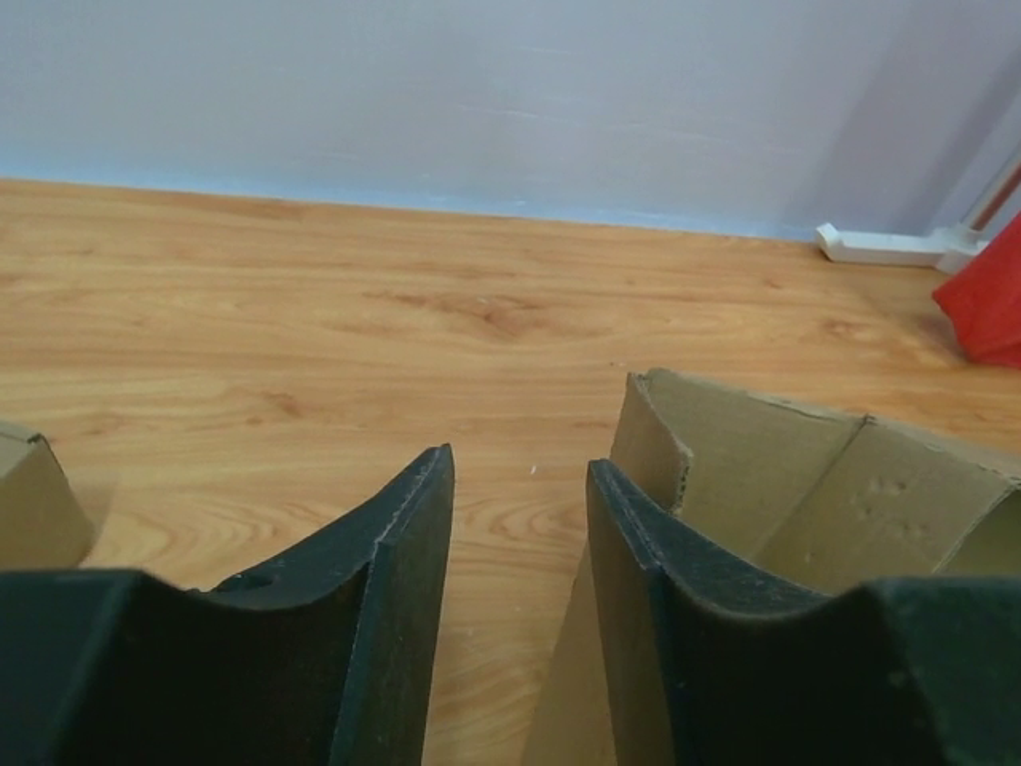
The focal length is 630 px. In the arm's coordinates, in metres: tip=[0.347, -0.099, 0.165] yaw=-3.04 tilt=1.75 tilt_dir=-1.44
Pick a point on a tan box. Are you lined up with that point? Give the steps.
Tan box: at (831, 498)
Spot straight below the gripper: (442, 728)
Offset right in the picture ~ 0.093 m
Offset up in the picture ~ 0.014 m
Picture right, in the arm's axes = (cos(yaw), sin(yaw)) = (cos(-3.04), sin(-3.04)) = (-0.995, -0.101)
Picture up, in the arm's axes = (-sin(yaw), cos(yaw)) = (0.101, -0.995)
Move = offset right * picture right + offset up * picture up = 0.093 * (-0.995, -0.101) + 0.014 * (0.101, -0.995) = (-0.091, -0.023) m
New position = tip + move = (0.347, -0.099) + (-0.091, -0.023) = (0.256, -0.122) m
Length of the move = sqrt((-0.091)**2 + (-0.023)**2) = 0.094 m
Lined up (within 0.02 m)? 0.094 >= 0.02, so no
